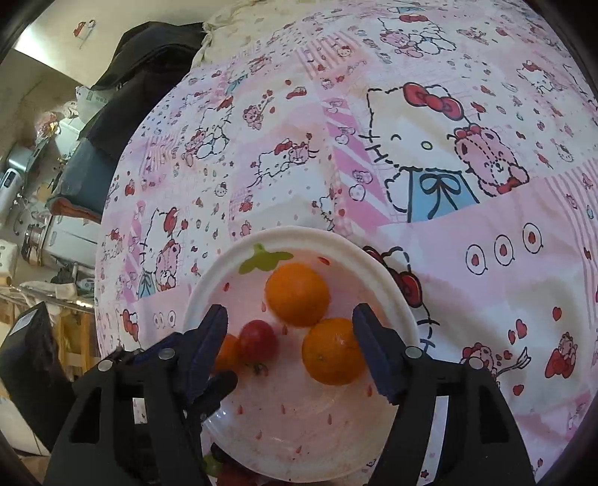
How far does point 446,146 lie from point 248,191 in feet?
0.580

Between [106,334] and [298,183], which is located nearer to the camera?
[298,183]

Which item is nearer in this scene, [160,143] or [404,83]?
[404,83]

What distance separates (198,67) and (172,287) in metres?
0.650

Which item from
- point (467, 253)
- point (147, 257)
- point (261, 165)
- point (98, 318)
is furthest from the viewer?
point (98, 318)

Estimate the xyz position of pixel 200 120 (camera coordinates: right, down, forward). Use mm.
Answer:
(-152, -219, 331)

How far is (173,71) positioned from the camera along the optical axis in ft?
2.111

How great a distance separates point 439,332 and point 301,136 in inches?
7.90

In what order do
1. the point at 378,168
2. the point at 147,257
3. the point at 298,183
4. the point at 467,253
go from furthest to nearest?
the point at 147,257 → the point at 298,183 → the point at 378,168 → the point at 467,253

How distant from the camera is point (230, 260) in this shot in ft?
0.634

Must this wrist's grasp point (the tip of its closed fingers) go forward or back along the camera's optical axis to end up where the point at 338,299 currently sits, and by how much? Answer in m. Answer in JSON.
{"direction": "forward", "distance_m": 0.023}

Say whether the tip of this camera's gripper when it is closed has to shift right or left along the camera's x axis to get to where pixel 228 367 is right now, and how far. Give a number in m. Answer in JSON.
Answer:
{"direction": "left", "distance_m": 0.049}

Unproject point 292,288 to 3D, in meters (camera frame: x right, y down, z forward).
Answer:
(0.001, 0.024, 0.142)

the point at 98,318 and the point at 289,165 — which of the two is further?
the point at 98,318

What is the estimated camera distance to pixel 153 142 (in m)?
0.360

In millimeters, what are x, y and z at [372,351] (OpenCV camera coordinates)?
(31, 39, 78)

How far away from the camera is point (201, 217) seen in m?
0.242

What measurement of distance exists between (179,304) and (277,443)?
0.164 metres

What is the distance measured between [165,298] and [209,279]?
81mm

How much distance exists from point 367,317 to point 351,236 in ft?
0.202

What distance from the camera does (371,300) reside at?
0.445 ft

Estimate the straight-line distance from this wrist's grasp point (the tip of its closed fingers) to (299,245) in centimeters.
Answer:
5.4

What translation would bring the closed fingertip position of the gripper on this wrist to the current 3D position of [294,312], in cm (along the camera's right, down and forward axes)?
(0.2, 0.4, 1.2)

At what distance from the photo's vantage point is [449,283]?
0.348ft

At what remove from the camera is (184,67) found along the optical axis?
0.651m

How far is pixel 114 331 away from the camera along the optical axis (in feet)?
0.903

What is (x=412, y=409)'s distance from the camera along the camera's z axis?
0.144ft
